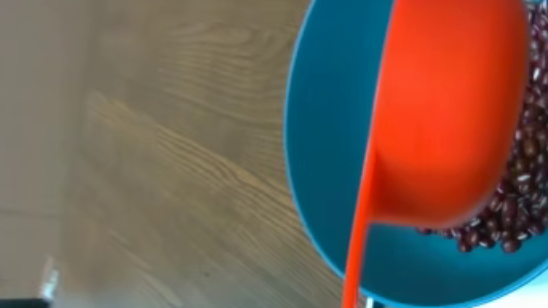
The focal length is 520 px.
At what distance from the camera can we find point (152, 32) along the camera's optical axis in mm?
706

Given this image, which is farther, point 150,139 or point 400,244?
point 150,139

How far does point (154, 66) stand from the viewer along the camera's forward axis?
68.8 cm

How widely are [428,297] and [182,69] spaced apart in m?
0.48

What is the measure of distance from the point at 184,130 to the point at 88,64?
0.40 metres

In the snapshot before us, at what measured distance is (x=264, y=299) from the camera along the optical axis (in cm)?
43.1

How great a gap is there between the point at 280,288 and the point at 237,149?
5.69 inches

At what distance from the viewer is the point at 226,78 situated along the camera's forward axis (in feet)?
1.75

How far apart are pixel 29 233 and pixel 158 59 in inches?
18.06

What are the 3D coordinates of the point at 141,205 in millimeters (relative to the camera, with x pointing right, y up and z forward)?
(-160, -65, 671)

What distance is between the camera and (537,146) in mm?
201

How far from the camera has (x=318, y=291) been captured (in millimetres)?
376

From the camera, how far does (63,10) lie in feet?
2.91

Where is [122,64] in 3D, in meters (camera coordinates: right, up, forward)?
(-0.207, 0.122, 0.784)

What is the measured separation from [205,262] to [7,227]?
21.58 inches

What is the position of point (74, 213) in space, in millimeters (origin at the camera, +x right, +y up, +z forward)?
(-320, -99, 899)

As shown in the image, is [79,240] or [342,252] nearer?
[342,252]

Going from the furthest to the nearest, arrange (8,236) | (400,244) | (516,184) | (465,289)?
1. (8,236)
2. (400,244)
3. (516,184)
4. (465,289)

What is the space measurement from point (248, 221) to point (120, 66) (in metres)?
0.42

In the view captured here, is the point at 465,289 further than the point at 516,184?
No

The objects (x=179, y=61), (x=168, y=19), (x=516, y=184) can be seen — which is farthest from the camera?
(x=168, y=19)

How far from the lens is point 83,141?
0.89 metres

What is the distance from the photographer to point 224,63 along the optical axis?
539 mm
